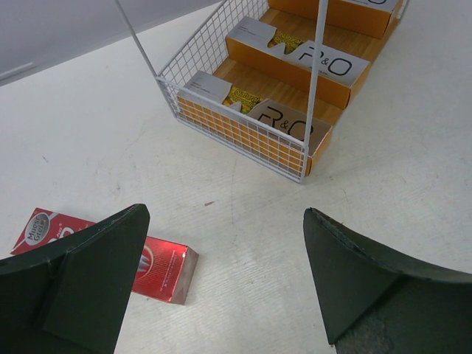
Is the red carton seen at column 167, row 263 right of the gripper or left of it?
left
Depth estimate for the red carton seen at column 167, row 263, please. Measure in m.
roughly 0.282 metres
